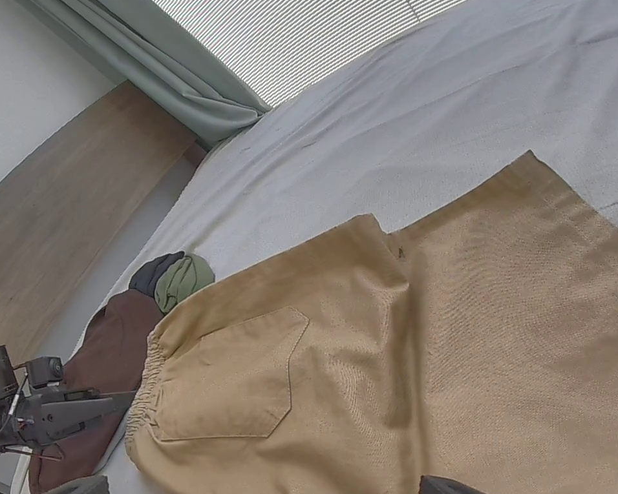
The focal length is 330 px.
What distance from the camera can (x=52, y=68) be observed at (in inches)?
40.15

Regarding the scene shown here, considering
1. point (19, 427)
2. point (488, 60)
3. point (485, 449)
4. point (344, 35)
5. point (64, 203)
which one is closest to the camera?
point (485, 449)

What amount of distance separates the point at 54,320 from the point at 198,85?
97.1 cm

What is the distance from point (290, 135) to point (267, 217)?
326 mm

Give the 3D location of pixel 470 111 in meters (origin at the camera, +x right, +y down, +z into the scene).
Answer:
(0.197, -0.169, 0.392)

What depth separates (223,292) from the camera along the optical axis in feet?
1.05

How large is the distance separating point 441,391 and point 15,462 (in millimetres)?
1019

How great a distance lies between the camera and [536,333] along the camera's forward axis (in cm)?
17.3

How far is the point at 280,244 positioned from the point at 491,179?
0.868ft

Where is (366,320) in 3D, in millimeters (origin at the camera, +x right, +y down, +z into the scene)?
(40, 49, 224)

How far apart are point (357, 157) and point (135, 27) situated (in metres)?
1.11

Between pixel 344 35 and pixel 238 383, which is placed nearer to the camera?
pixel 238 383

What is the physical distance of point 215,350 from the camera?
0.31 meters

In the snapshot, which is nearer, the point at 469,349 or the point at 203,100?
the point at 469,349

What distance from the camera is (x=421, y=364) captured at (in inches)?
7.46

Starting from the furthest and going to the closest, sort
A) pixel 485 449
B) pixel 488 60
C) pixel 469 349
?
pixel 488 60 → pixel 469 349 → pixel 485 449

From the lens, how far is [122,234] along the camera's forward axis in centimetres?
102.5

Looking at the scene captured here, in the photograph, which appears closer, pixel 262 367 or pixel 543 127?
pixel 262 367

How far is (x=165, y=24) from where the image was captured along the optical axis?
1.05 metres

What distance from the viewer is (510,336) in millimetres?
182

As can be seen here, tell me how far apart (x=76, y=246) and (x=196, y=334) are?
0.81 m

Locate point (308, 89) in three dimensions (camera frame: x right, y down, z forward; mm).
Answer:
(8, -539, 1129)

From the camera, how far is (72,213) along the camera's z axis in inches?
35.80
